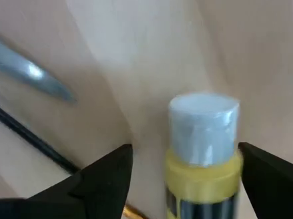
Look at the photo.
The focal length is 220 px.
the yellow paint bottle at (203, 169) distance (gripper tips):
19mm
